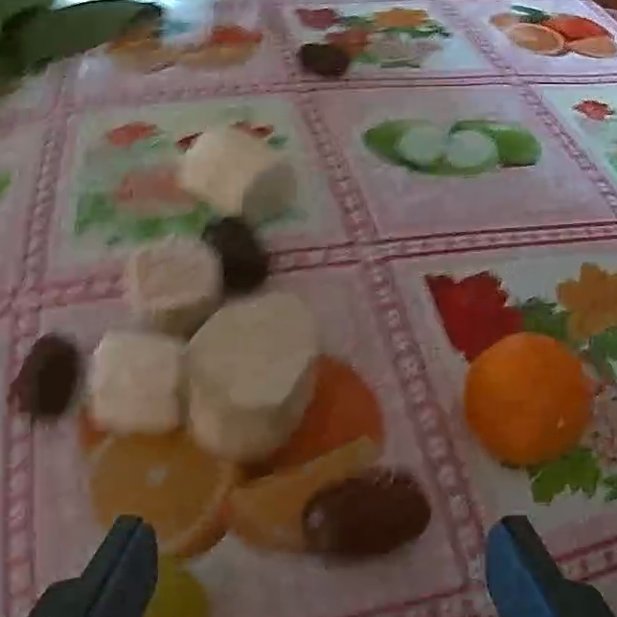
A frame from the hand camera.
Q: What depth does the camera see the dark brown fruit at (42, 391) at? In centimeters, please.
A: That's 15.4 centimeters.
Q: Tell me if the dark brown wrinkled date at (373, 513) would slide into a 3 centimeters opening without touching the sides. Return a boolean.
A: True
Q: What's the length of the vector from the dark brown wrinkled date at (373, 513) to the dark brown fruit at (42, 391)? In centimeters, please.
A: That's roughly 9.7 centimeters.
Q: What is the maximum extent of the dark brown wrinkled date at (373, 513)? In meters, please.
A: 0.031 meters.
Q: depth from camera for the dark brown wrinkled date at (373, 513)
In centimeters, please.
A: It's about 13.6 centimeters away.
